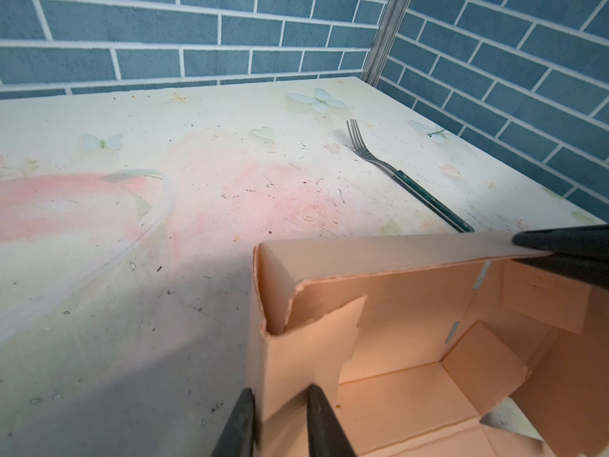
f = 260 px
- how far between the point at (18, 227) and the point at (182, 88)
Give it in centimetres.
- Somewhere around 30 centimetres.
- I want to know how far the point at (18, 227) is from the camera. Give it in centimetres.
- 18 centimetres or so.
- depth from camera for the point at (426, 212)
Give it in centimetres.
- Roughly 34 centimetres.
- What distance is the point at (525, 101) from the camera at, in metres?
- Close to 0.55 metres.
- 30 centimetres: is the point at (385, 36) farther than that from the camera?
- Yep
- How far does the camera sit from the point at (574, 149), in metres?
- The camera is 0.52 metres from the point at (574, 149).
